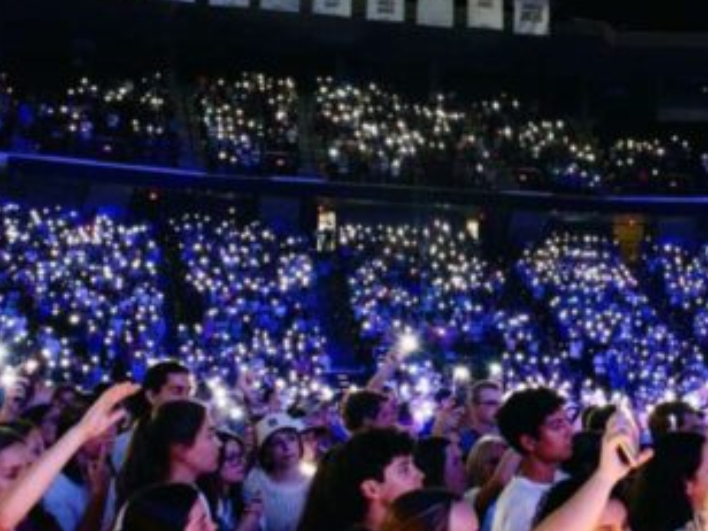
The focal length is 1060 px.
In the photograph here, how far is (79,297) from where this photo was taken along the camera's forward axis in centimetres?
1997

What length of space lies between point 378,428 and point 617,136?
29509mm

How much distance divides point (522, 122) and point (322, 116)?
579 centimetres

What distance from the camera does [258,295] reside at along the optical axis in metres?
22.3

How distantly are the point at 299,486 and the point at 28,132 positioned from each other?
2291 centimetres

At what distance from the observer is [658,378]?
20.4m

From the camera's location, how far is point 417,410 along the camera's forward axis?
15.0 m

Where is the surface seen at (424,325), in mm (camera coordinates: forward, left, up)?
(21922, -1475, -1221)

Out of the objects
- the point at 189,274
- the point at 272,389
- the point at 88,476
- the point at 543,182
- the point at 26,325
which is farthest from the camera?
the point at 543,182

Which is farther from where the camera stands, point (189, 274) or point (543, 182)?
point (543, 182)

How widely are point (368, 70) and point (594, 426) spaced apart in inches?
1071

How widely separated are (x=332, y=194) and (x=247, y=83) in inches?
165

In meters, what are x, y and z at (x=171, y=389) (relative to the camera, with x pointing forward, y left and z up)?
(5.93, 0.94, -0.66)

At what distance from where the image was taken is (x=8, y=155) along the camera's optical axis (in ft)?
85.9

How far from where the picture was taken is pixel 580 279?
24.3 m

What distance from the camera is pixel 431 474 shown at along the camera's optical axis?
4.96 m

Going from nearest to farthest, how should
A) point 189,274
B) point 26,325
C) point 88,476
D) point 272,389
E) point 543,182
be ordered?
point 88,476
point 272,389
point 26,325
point 189,274
point 543,182

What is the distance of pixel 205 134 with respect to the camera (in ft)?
94.5

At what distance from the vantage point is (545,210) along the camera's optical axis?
28.9 m

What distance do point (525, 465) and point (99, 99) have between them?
2535cm

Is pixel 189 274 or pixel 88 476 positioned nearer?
pixel 88 476

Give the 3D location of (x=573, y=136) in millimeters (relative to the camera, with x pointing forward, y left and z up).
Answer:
(30471, -6426, 3775)

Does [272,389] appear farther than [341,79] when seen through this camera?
No
